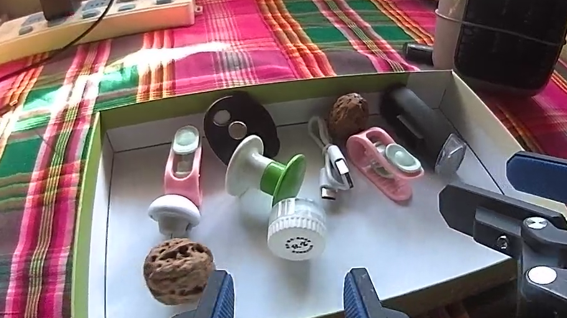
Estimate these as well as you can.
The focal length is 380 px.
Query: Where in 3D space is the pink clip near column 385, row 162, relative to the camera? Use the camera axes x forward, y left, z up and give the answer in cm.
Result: 20.4, -5.4, 1.1
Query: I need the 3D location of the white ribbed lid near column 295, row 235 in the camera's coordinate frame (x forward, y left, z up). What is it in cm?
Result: 16.7, -0.4, -2.3
